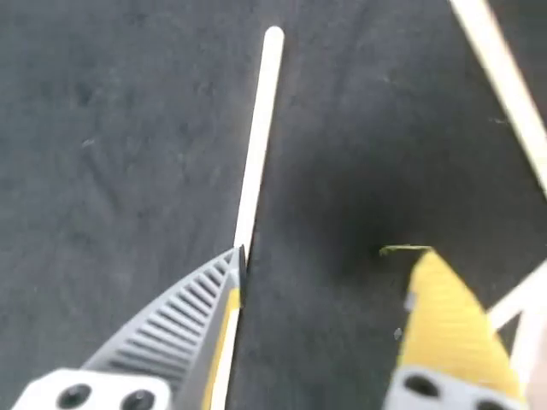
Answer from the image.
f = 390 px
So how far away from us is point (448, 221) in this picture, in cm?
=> 14.2 cm.
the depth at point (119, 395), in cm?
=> 7.0 cm or so.
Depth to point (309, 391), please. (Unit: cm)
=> Roughly 16.6 cm from the viewpoint.
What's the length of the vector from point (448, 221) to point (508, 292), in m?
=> Around 0.041 m.
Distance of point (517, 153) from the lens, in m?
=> Close to 0.134 m.
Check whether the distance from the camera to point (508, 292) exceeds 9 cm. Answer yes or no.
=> Yes.
